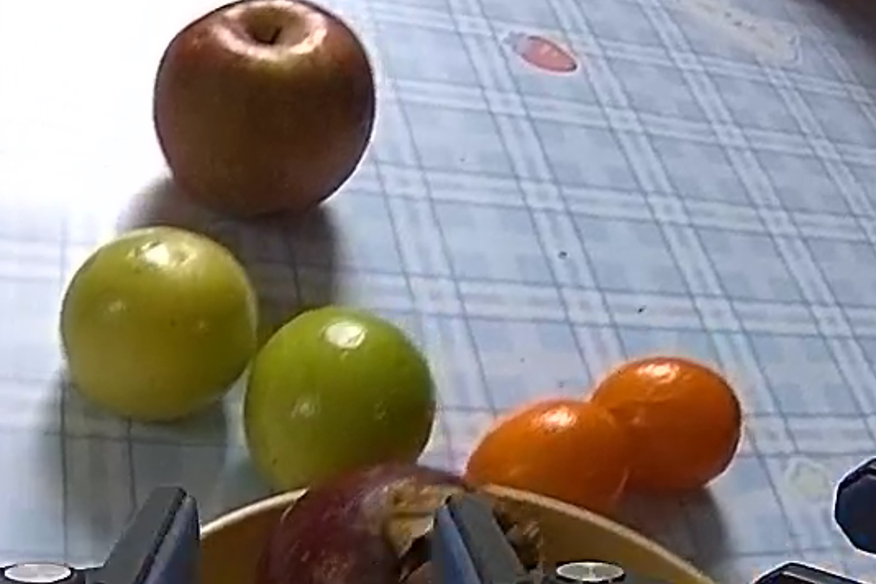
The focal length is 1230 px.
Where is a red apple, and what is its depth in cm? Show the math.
Pixel: (264, 99)
Opposite edges: (155, 107), (374, 107)
Size in the image = 374 - 155 = 219 px
Real size ≈ 6.2 cm
Distance from the camera = focal length * real size / size in the image = 1230 * 6.2 / 219 = 34.8 cm
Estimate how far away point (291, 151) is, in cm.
33.7
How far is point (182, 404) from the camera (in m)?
0.288
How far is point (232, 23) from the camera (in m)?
0.343
